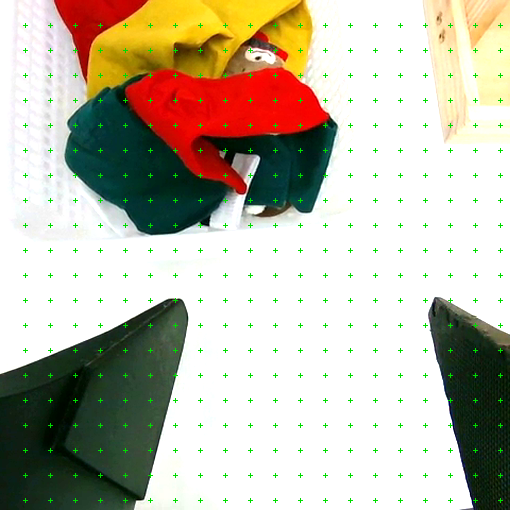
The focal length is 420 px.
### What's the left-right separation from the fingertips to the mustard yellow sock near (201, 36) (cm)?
left 7.8

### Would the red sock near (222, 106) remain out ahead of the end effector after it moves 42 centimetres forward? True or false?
false

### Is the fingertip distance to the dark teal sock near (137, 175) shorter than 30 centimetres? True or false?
true

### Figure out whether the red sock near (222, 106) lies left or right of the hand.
left

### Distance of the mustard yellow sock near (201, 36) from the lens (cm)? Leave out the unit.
30.9

